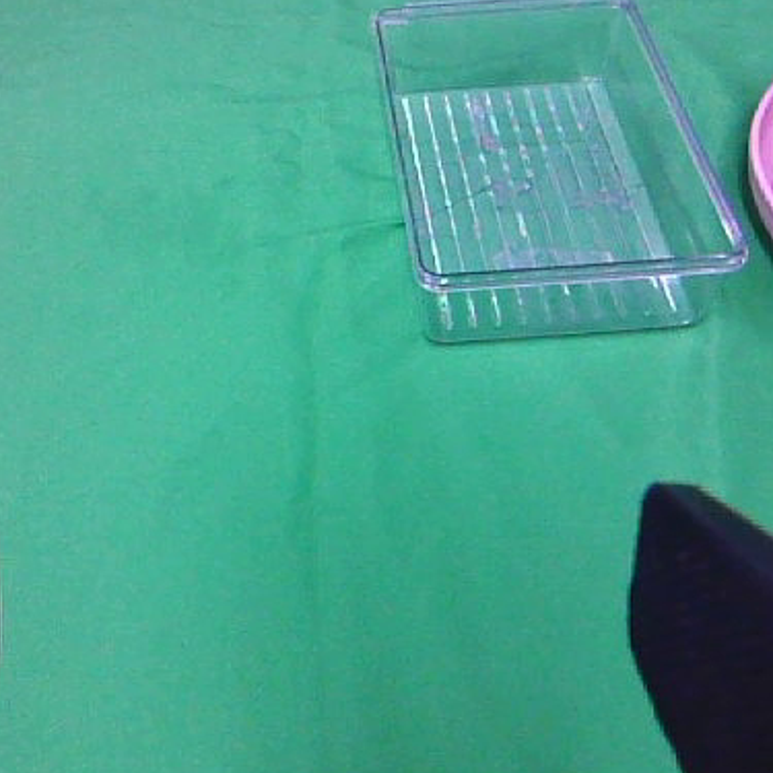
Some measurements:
1. Is the tray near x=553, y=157 still farther away than 200 mm along the line the tool tip is pointing?
[A] No [B] Yes
B
2. Could you tell me how far to the left or right the tray is from the fingers?
[A] right by 131 mm [B] left by 131 mm
A
